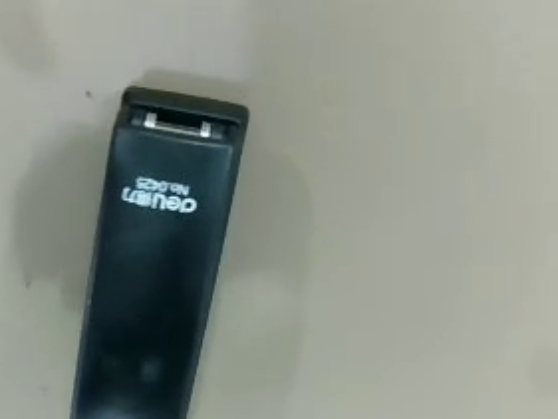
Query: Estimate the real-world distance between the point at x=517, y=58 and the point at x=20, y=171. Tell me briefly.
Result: Measured point to point, the point at x=517, y=58 and the point at x=20, y=171 are 13.5 centimetres apart.
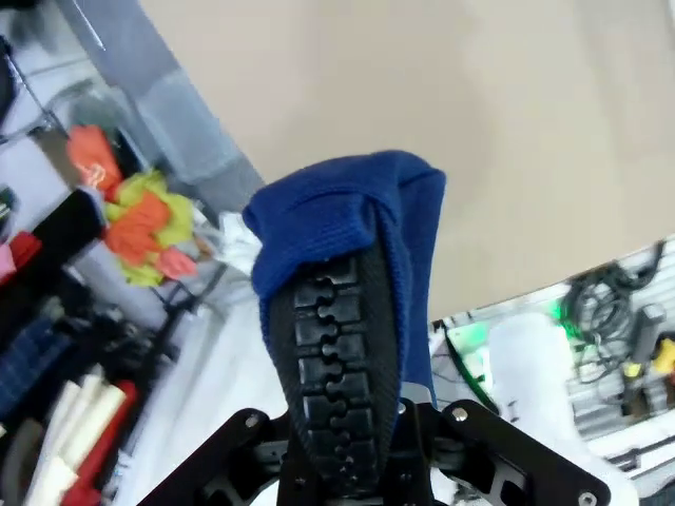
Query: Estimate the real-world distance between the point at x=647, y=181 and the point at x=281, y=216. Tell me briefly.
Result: Measured point to point, the point at x=647, y=181 and the point at x=281, y=216 are 38.2 centimetres apart.
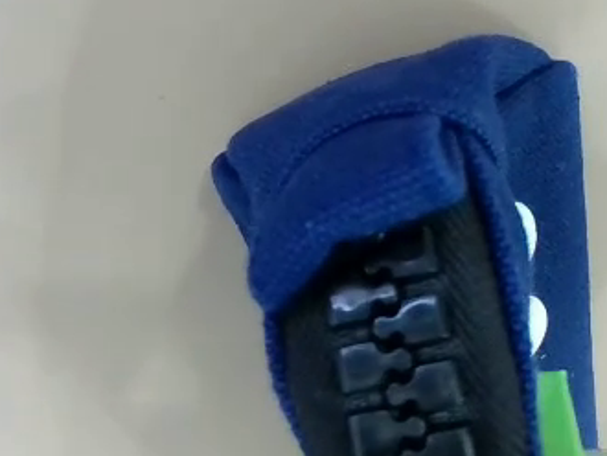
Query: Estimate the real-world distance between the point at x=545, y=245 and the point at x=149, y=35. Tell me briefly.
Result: Measured point to point, the point at x=545, y=245 and the point at x=149, y=35 are 9.5 centimetres apart.
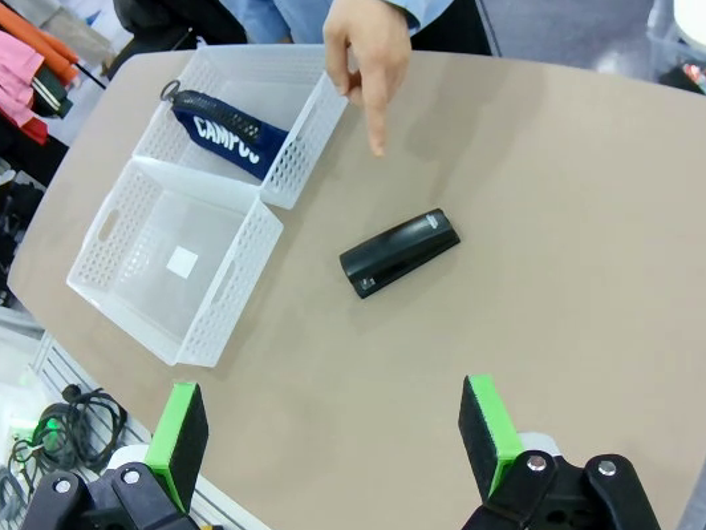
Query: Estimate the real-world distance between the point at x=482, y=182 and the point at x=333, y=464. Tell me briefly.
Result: Measured point to point, the point at x=482, y=182 and the point at x=333, y=464 are 32.4 centimetres apart.
